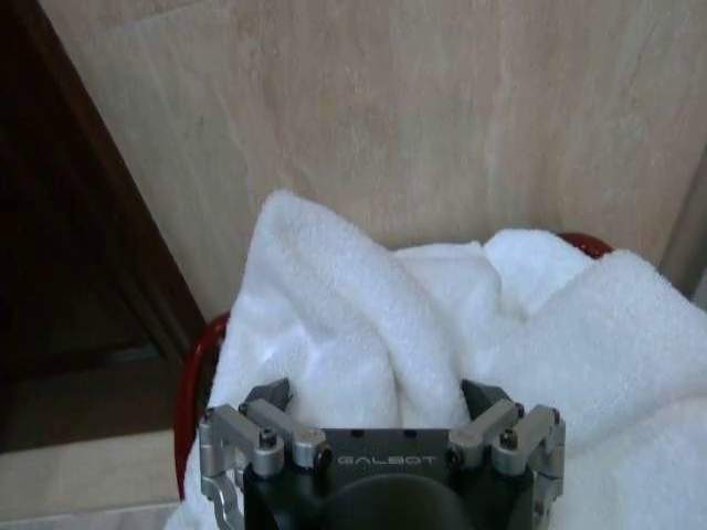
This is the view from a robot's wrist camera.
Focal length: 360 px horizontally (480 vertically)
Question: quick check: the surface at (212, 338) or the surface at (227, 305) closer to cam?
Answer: The surface at (212, 338).

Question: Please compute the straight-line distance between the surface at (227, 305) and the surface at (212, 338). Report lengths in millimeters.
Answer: Roughly 67 mm.

